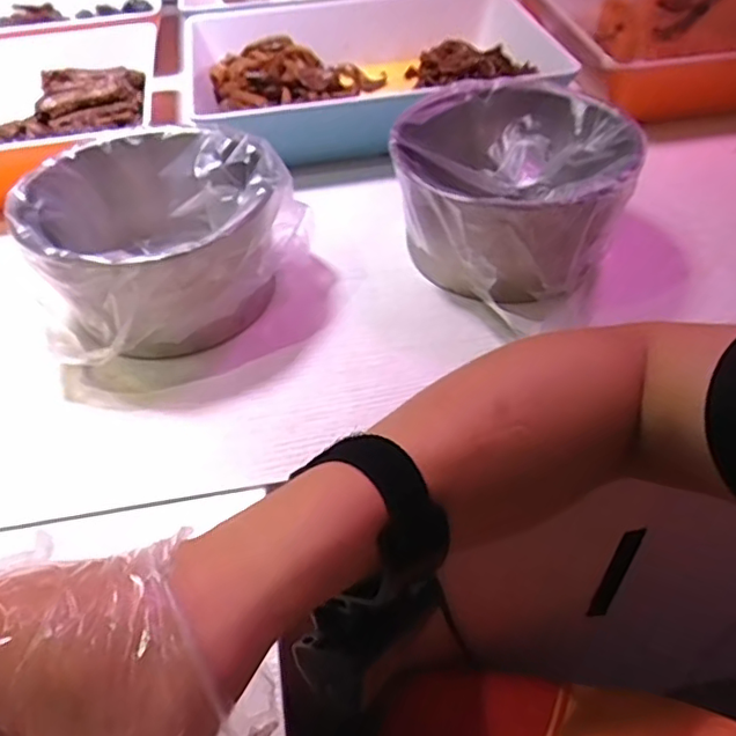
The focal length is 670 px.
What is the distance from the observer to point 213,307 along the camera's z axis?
0.441m

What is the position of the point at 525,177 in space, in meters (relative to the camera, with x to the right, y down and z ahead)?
(0.127, -0.153, 0.541)

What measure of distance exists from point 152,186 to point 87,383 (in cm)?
17.0

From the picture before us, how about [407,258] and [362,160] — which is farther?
[362,160]

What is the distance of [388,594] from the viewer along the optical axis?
10.35 inches

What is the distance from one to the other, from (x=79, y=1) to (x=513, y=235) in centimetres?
79.3

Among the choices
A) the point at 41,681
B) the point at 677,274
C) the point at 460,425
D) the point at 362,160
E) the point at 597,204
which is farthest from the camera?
the point at 362,160

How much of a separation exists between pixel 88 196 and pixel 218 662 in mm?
405

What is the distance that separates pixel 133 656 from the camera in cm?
19.1

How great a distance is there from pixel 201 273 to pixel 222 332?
67mm

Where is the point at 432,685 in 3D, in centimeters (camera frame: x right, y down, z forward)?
(5.3, 26.0, 55.1)

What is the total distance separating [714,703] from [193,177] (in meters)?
1.189

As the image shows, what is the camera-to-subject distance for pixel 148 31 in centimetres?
70.5

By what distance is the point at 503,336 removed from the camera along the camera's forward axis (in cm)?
46.7

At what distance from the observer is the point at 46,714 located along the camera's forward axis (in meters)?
0.181

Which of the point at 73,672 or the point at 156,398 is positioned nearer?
the point at 73,672

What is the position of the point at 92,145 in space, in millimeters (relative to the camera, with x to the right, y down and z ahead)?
(-206, -166, 501)

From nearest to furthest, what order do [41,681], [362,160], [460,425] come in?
[41,681], [460,425], [362,160]

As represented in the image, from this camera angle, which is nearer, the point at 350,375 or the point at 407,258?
the point at 350,375

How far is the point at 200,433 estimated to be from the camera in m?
0.419

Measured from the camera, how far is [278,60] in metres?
0.707

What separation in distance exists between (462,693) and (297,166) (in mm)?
488

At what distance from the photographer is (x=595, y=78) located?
686 millimetres
